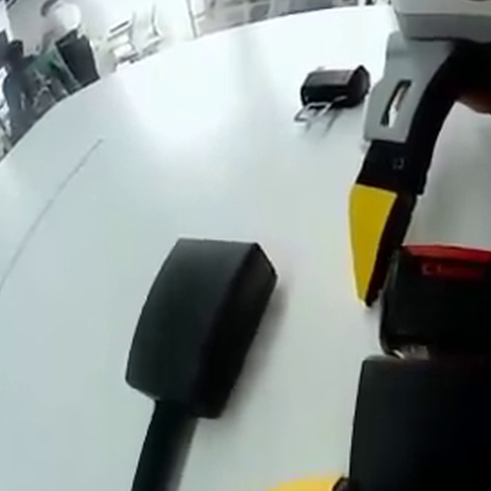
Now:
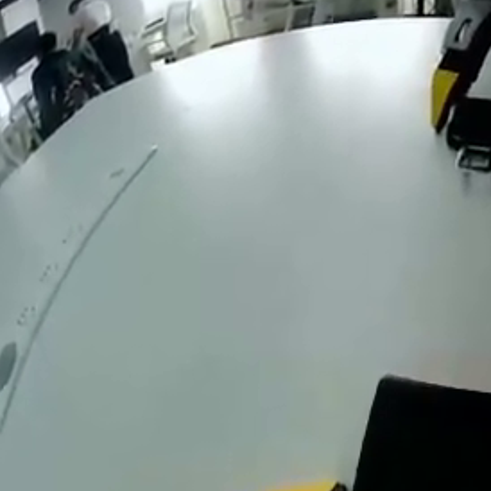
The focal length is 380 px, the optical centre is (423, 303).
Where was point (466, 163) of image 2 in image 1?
[315, 111]
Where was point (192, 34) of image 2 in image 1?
[157, 35]
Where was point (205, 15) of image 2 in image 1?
[169, 15]
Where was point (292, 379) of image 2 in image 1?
[156, 262]
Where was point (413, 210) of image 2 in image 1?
[264, 148]
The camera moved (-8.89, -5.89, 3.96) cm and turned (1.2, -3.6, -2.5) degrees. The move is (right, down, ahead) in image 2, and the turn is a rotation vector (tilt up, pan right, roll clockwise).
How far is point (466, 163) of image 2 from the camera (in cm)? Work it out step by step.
Match in image 1: (315, 111)
Lens distortion: too large to triangulate
Depth: about 23.1 cm
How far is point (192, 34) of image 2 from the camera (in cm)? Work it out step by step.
Match in image 1: (157, 35)
Lens distortion: too large to triangulate
Depth: about 269.7 cm
